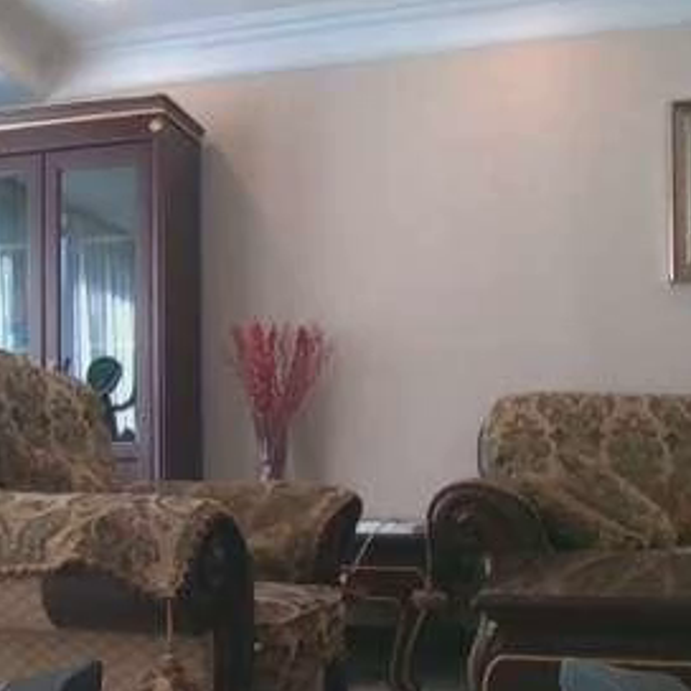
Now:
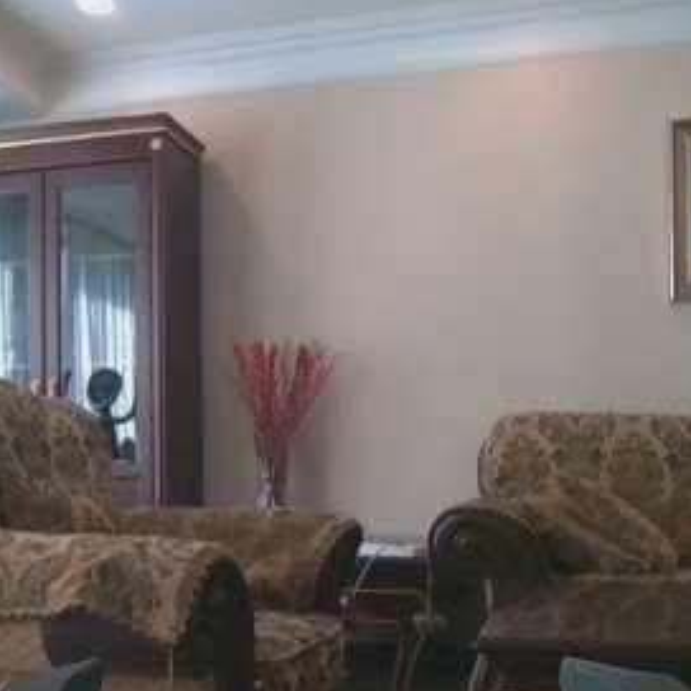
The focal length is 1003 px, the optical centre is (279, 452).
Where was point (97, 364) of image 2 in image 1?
[97, 347]
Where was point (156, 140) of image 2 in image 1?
[155, 122]
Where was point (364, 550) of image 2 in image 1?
[363, 527]
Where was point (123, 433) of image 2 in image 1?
[122, 421]
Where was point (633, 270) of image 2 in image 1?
[633, 251]
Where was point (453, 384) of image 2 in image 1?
[452, 366]
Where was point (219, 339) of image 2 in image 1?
[219, 322]
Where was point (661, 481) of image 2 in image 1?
[661, 460]
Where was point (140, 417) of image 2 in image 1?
[140, 399]
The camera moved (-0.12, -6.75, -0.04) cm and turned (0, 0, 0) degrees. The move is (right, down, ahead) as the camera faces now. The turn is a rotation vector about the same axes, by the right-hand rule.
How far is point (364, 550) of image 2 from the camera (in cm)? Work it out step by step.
In image 1: (363, 527)
Lens distortion: small
With the camera's turn undone = (363, 527) rotated by (0, 0, 0) degrees = (363, 527)
Shift in y = 527 - 550 = -23 px
Pixels from centre = 527 - 452 = 75 px
Depth = (focal length × move down - pixels from centre × move ahead) / shift = (1003 × (-6.75) - 75 × (-0.04)) / (-23) = (-6770.25 - (-3)) / (-23) = -6767.25 / (-23) = 294.2 cm
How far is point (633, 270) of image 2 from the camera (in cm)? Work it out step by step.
In image 1: (633, 251)
Lens distortion: small
With the camera's turn undone = (633, 251) rotated by (0, 0, 0) degrees = (633, 251)
Shift in y = 251 - 270 = -19 px
Pixels from centre = 251 - 452 = -201 px
Depth = (focal length × move down - pixels from centre × move ahead) / shift = (1003 × (-6.75) - (-201) × (-0.04)) / (-19) = (-6770.25 - 8.04) / (-19) = -6778.29 / (-19) = 356.8 cm
